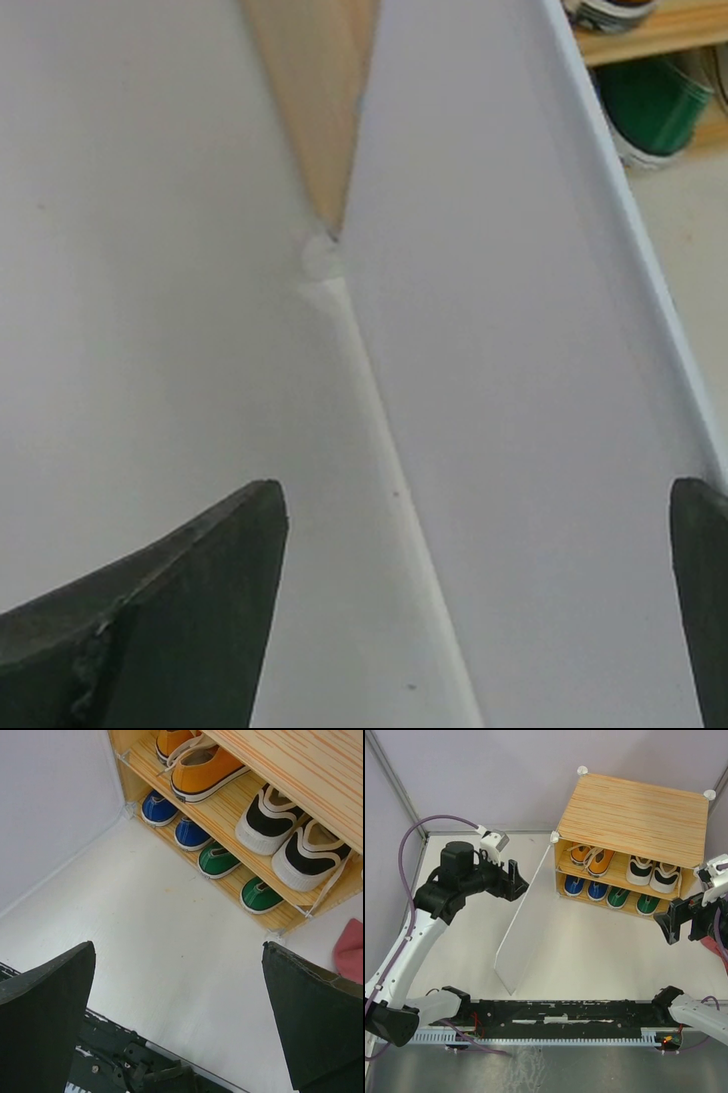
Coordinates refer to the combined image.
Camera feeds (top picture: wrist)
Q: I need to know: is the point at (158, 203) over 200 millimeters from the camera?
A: Yes.
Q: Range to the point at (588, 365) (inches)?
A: 7.5 inches.
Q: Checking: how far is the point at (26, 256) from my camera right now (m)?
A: 0.440 meters.
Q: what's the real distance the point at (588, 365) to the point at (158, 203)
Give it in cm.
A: 32.7 centimeters.
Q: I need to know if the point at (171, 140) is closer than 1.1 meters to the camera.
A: Yes.
